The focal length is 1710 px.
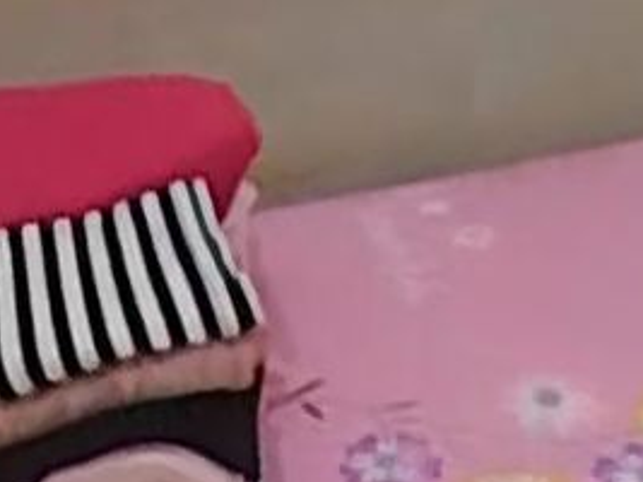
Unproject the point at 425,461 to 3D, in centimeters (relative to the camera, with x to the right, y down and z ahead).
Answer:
(6.4, 13.6, 107.6)

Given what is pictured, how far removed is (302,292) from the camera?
1.102m

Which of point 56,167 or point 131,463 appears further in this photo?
point 56,167

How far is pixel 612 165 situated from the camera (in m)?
1.299

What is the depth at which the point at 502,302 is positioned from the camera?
1308mm

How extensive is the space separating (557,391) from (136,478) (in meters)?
0.315

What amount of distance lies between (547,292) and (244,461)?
1.414ft

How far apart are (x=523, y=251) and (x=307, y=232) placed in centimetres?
17.3

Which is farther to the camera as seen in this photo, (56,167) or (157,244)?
(56,167)

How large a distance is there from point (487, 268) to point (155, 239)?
40.4cm

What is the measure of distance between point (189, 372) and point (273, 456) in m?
0.173

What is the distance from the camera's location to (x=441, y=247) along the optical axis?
1.272 metres

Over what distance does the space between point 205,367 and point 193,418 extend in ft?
0.092

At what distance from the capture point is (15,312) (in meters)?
0.985

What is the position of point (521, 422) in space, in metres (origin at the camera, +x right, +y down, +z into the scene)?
(0.127, 0.115, 1.104)

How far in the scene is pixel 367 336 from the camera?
1.093 meters

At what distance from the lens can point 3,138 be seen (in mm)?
1059

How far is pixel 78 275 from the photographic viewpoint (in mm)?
966

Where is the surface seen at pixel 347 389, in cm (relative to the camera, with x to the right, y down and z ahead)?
(1.7, 9.4, 110.1)

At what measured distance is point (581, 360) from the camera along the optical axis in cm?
133.9
